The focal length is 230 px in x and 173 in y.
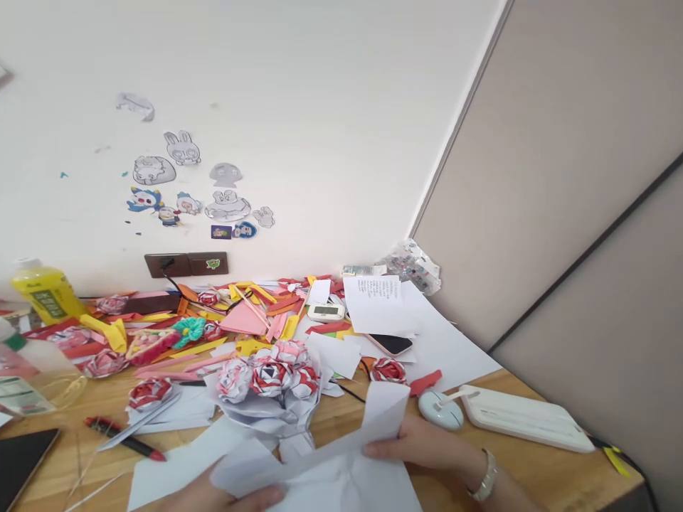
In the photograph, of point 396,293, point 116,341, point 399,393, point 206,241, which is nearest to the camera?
point 399,393

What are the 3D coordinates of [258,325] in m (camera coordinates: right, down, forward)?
(-0.179, 0.197, 0.467)

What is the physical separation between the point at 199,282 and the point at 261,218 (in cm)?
27.3

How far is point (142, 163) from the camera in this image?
36.0cm

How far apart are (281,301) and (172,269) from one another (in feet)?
0.919

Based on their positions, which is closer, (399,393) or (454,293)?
(399,393)

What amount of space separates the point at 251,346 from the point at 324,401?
0.167m

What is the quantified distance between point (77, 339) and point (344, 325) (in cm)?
50.2

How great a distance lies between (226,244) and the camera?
1.712 feet

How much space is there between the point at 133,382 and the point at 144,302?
0.212m

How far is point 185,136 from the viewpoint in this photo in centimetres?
36.2

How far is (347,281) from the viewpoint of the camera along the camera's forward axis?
62.1cm

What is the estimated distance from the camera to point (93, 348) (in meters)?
0.354

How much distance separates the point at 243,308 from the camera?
0.508 meters

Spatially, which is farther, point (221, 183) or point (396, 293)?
point (396, 293)

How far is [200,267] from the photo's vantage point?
0.513 meters

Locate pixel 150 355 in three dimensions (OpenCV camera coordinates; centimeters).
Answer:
(-33.2, 23.2, 35.7)

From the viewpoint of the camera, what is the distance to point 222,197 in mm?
444

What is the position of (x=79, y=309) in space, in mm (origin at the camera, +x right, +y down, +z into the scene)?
(-534, 147, 399)

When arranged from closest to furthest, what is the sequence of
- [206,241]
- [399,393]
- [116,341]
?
[399,393] < [116,341] < [206,241]

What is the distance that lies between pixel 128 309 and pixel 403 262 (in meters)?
0.711

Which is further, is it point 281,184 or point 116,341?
point 281,184

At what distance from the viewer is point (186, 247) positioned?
0.479m
